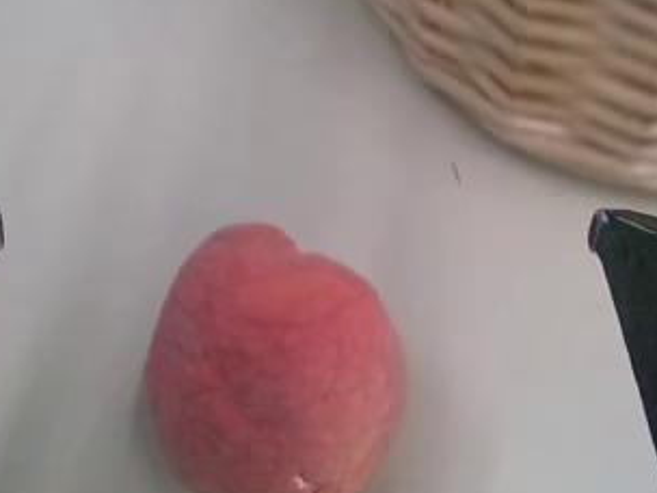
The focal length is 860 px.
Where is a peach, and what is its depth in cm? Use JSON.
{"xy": [273, 370], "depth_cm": 16.5}
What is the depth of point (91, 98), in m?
0.271
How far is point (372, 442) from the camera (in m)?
0.167
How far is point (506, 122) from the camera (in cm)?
23.3
